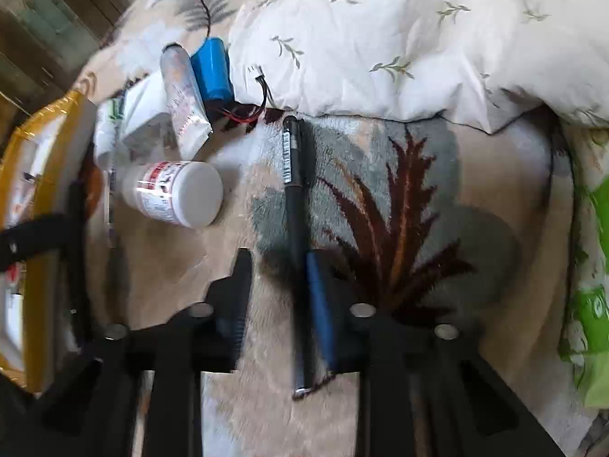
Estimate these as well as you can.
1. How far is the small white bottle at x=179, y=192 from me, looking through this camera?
129 mm.
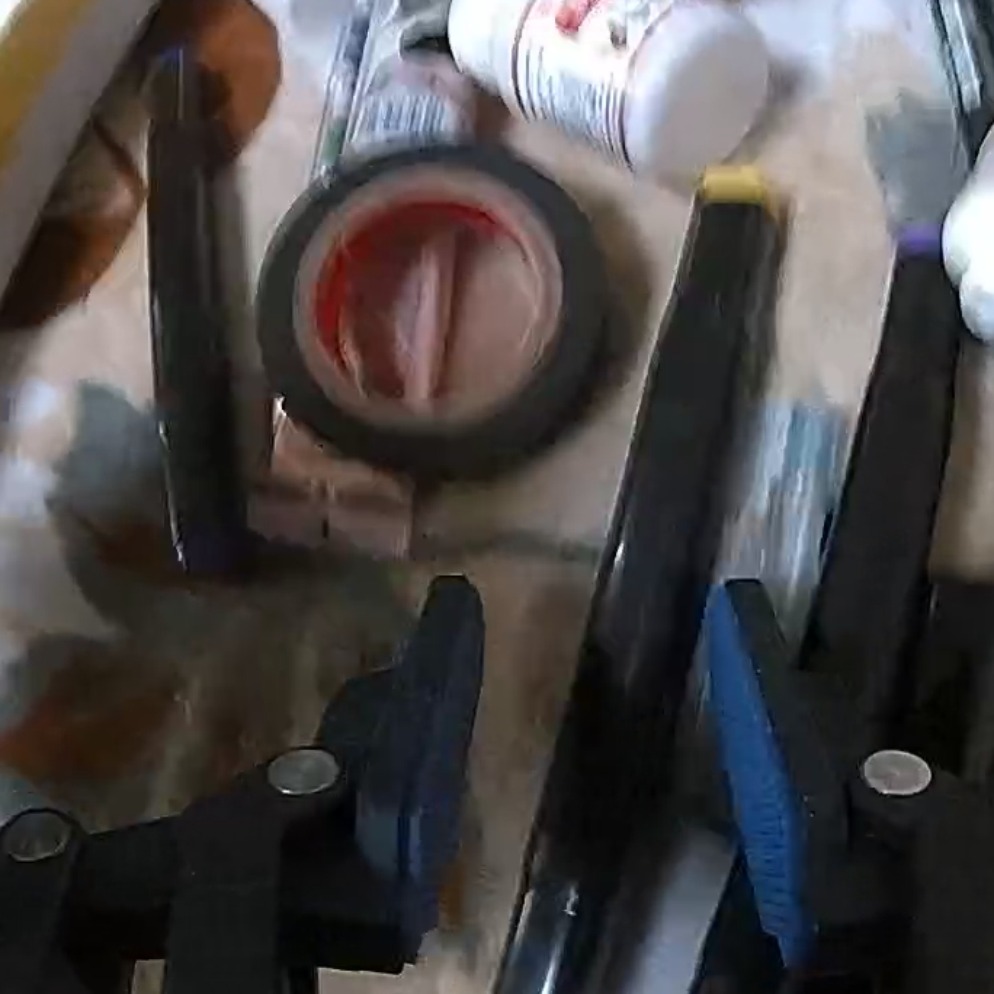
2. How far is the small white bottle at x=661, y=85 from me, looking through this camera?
141 mm.
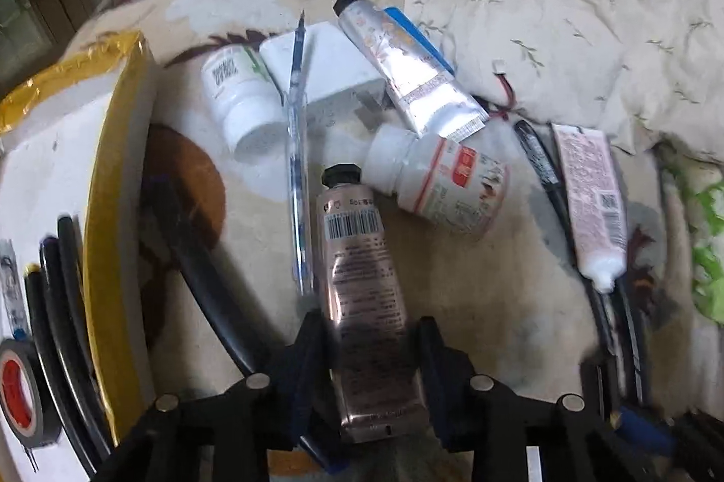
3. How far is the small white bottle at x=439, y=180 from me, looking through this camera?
111 mm.
